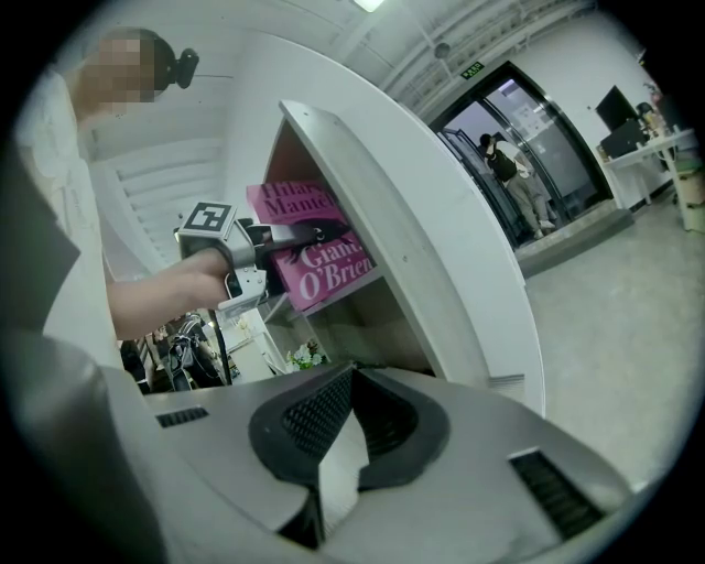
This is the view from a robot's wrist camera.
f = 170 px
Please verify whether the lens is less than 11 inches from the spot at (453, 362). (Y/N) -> Y
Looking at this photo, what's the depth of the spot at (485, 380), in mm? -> 222 millimeters
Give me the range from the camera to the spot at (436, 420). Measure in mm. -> 42 millimeters
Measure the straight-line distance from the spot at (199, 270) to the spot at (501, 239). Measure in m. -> 0.403 meters
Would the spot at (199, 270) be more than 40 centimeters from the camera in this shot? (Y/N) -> N
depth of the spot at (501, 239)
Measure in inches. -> 7.2 inches
